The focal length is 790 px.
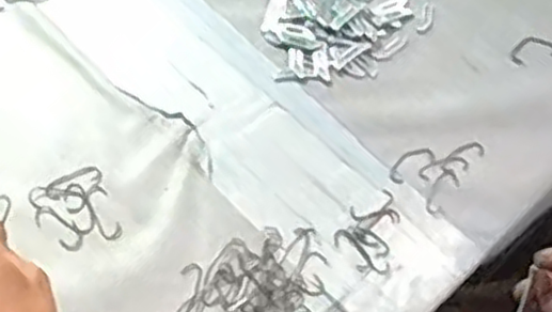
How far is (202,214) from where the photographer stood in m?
0.568

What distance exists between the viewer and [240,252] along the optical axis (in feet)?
1.812

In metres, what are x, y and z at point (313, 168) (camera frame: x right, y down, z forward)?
(0.028, 0.009, 0.583)

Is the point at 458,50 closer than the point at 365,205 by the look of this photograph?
No

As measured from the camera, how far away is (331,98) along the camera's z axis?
0.609m

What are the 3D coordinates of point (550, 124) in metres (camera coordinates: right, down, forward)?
(0.209, -0.024, 0.607)

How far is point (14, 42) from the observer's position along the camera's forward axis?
2.105 feet

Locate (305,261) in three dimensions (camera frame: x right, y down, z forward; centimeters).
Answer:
(2.1, 7.3, 54.9)

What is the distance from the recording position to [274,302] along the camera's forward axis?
1.752ft

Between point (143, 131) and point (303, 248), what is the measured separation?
0.155m

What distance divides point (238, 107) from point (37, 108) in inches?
6.14

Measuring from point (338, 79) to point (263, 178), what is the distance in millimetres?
103

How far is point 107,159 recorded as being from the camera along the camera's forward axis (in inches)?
23.25

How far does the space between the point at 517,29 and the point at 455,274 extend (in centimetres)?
21.9

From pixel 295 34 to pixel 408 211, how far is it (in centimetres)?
17.2

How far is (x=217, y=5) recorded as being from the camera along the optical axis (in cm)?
65.8

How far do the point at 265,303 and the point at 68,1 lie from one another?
31.1 cm

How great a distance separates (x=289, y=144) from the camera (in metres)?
0.593

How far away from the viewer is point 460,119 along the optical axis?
598 mm

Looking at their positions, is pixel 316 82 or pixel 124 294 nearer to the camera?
pixel 124 294

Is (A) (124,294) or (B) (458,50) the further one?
(B) (458,50)
